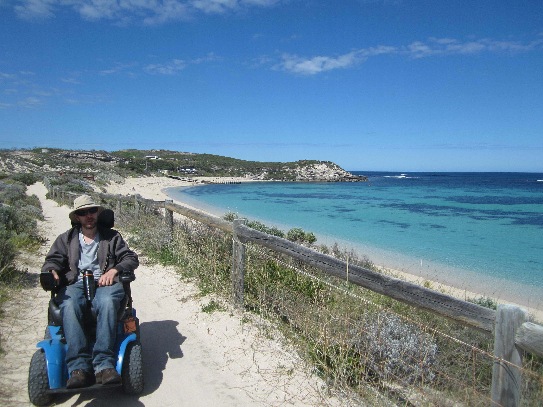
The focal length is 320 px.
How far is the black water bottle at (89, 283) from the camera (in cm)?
272.1
